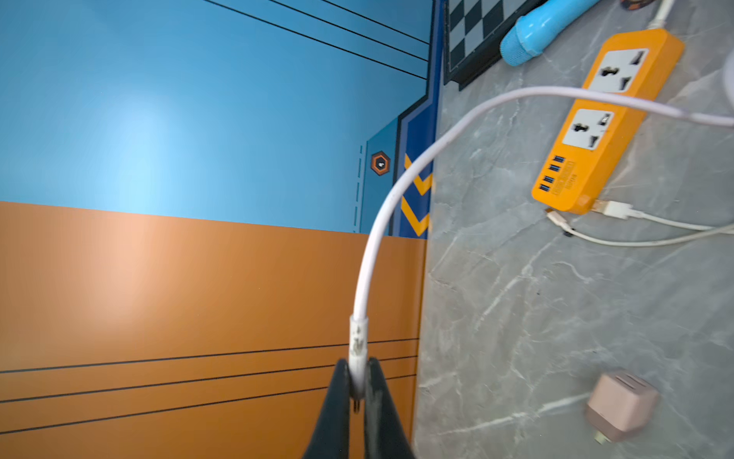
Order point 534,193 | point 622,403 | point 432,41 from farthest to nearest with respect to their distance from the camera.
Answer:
1. point 432,41
2. point 534,193
3. point 622,403

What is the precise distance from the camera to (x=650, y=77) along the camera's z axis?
236mm

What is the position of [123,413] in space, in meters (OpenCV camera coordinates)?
(-0.350, 0.247, 0.367)

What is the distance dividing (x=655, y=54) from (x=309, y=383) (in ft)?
1.931

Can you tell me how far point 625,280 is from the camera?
0.259 metres

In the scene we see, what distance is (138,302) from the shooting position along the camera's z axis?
0.370 meters

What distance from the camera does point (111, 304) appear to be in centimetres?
35.8

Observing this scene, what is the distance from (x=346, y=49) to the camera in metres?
0.491

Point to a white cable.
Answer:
(408, 179)

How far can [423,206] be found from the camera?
0.570m

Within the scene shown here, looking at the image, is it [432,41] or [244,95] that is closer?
[244,95]

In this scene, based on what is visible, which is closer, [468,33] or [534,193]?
[534,193]

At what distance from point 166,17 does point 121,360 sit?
1.570 feet

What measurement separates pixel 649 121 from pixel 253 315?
0.542m

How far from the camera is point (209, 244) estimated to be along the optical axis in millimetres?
405

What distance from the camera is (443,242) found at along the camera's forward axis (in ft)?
1.635

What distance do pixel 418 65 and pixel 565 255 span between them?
0.452 metres

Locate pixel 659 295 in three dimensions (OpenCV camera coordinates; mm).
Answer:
(256, 54, 238)
